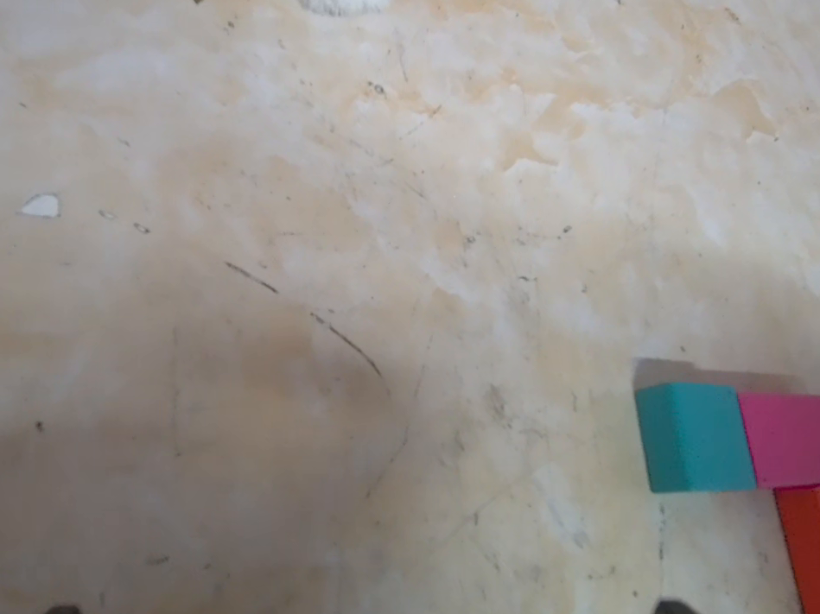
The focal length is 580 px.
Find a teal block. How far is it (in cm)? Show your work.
Location: (696, 452)
Opposite edges: (644, 448), (744, 430)
Apparent size = √((744 − 644)² + (448 − 430)²) = 102 px
Physical size ≈ 3.2 cm
Distance = focal length × physical size / apparent size = 580 × 3.2 / 102 = 18.2 cm
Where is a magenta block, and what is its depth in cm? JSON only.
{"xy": [800, 438], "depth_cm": 19.4}
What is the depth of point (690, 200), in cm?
23.3
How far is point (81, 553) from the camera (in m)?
0.113
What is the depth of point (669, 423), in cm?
17.5
